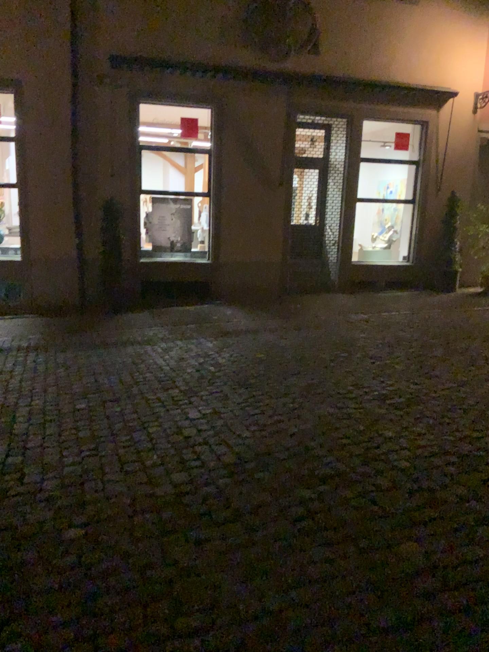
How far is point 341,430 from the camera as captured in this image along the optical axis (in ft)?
13.7

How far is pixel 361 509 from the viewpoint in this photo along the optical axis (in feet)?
9.70

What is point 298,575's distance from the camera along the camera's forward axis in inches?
94.7

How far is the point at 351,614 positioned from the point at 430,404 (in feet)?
9.27

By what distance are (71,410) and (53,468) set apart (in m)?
1.20

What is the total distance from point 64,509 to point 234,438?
1.39 meters

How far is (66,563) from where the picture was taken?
100 inches

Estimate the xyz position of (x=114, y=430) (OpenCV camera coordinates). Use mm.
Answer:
(-1013, 877, 4246)

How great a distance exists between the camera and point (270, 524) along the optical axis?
2.83 m

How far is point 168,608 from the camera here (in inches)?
87.4

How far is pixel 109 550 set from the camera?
2.64 metres

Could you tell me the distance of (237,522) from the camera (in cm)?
286

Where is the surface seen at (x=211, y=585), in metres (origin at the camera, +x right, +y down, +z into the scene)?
(-0.14, 1.16, 2.35)

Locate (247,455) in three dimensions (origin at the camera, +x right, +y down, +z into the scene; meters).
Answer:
(0.02, 0.95, 3.73)

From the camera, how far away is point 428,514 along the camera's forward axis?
2.89 m
